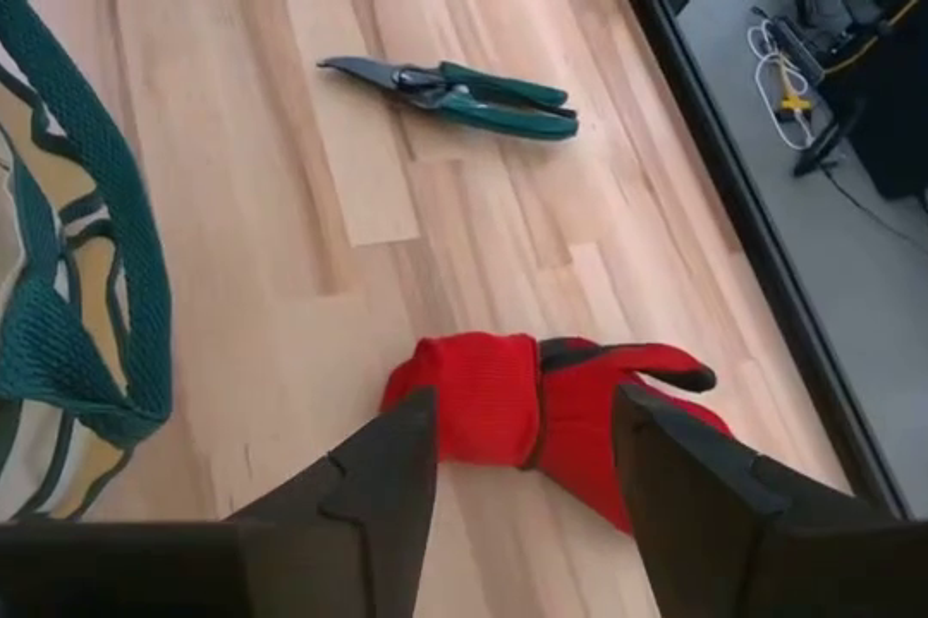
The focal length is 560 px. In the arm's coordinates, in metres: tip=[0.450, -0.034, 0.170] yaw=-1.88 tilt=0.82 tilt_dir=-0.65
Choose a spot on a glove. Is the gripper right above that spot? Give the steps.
Glove: at (542, 421)
Going straight down, the gripper lands at: (370, 490)
Error right in the image ~ 0.073 m
Error up in the image ~ 0.030 m
Image right, in the arm's axes = (cos(yaw), sin(yaw)) = (cos(-1.88), sin(-1.88)) = (-0.304, -0.953)
Image up, in the arm's axes = (-sin(yaw), cos(yaw)) = (0.953, -0.304)
Move = error right * image right + error up * image up = 0.073 * (-0.304, -0.953) + 0.030 * (0.953, -0.304) = (0.006, -0.079) m
Target = tip + move = (0.450, -0.034) + (0.006, -0.079) = (0.456, -0.113) m
Distance to move = sqrt(0.006**2 + (-0.079)**2) = 0.079 m
Lined up (within 0.02 m)? 0.079 >= 0.02, so no
